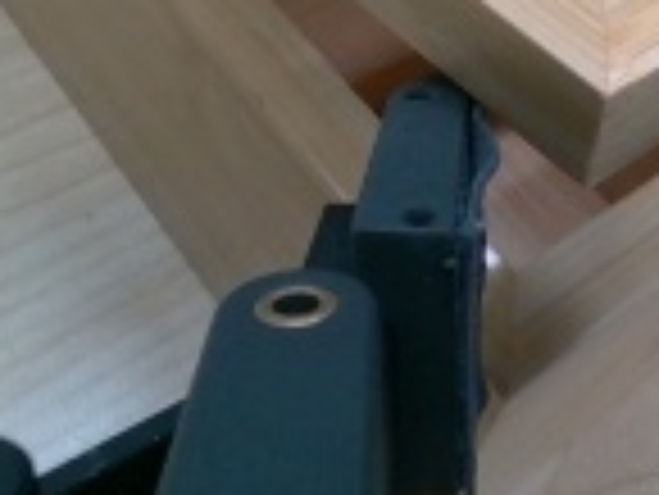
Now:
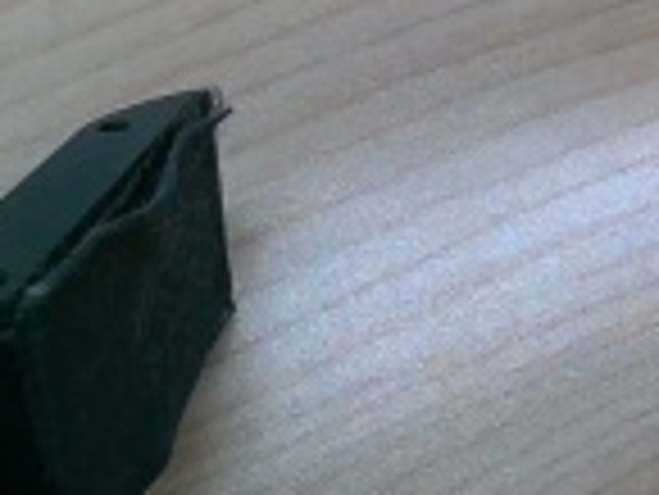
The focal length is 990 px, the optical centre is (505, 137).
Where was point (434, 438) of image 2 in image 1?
out of view
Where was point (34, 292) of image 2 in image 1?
on the gripper
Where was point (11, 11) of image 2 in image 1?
out of view
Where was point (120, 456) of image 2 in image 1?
on the gripper
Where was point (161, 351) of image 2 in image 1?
on the gripper
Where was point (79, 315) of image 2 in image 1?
on the gripper
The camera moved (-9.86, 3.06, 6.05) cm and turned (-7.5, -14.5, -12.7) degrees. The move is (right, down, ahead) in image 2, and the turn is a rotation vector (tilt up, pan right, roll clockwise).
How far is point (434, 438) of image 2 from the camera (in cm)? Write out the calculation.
Same point in image 1: out of view, so can't triangulate
Depth ≈ 10.1 cm
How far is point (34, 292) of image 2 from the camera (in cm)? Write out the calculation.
Same point in image 1: it moves with the camera, so can't triangulate
Depth ≈ 6.1 cm
